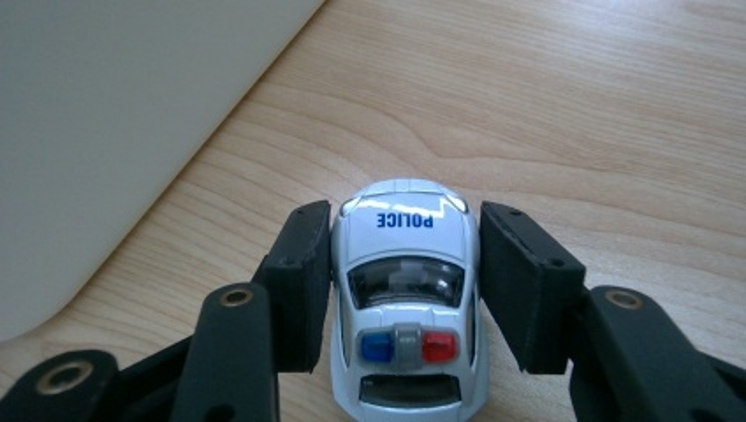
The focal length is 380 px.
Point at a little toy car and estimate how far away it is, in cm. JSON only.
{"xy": [405, 308], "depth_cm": 8.1}
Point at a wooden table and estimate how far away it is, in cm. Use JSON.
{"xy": [570, 106], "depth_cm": 14.9}
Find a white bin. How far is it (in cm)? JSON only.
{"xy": [108, 115], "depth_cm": 11.5}
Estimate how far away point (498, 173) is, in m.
0.141
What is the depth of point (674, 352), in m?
0.055
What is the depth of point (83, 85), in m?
0.104
